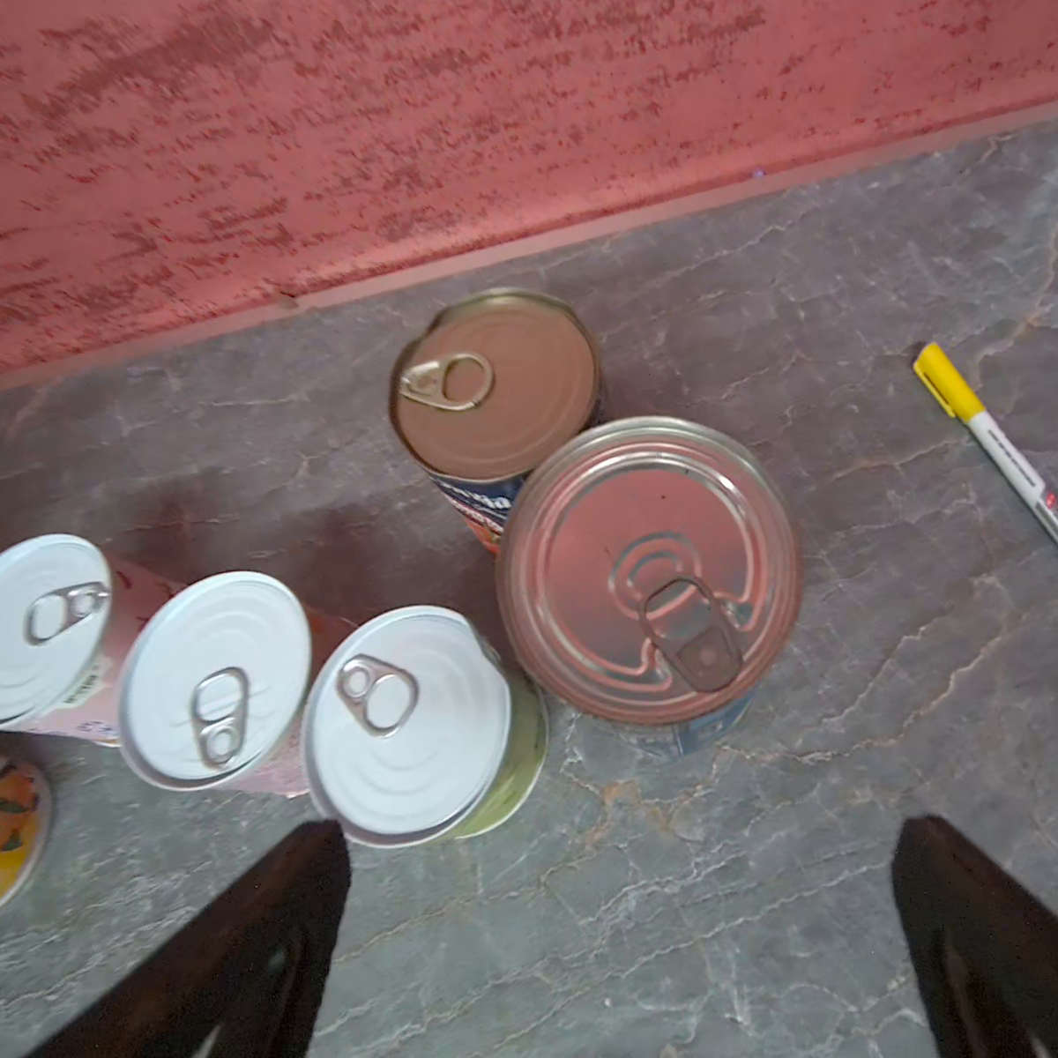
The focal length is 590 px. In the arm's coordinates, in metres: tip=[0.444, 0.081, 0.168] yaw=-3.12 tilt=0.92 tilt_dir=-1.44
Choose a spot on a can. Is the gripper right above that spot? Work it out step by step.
Can: pixel (652, 556)
Going straight down, the gripper lands at: (667, 841)
Offset right in the picture ≈ 0.004 m
Offset up in the picture ≈ 0.069 m
Picture right, in the arm's axes = (cos(yaw), sin(yaw)) = (cos(-3.12), sin(-3.12)) = (-1.000, -0.022)
Picture up, in the arm's axes = (-sin(yaw), cos(yaw)) = (0.022, -1.000)
Move = offset right · picture right + offset up · picture up = 0.004 · (-1.000, -0.022) + 0.069 · (0.022, -1.000) = (-0.002, -0.069) m
Goal = tip + move = (0.444, 0.081) + (-0.002, -0.069) = (0.442, 0.012) m
Length of the move = √((-0.002)² + (-0.069)²) = 0.069 m
Lined up (within 0.02 m)? 0.069 ≥ 0.02, so no
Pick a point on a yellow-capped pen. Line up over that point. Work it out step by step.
Yellow-capped pen: pixel (935, 368)
Going straight down, the gripper lands at: (667, 841)
Offset right in the picture ≈ 0.140 m
Offset up in the picture ≈ 0.196 m
Picture right, in the arm's axes = (cos(yaw), sin(yaw)) = (cos(-3.12), sin(-3.12)) = (-1.000, -0.022)
Picture up, in the arm's axes = (-sin(yaw), cos(yaw)) = (0.022, -1.000)
Move = offset right · picture right + offset up · picture up = 0.140 · (-1.000, -0.022) + 0.196 · (0.022, -1.000) = (-0.136, -0.199) m
Goal = tip + move = (0.444, 0.081) + (-0.136, -0.199) = (0.308, -0.118) m
Length of the move = √((-0.136)² + (-0.199)²) = 0.241 m
Lined up already (within 0.02 m)? 0.241 ≥ 0.02, so no
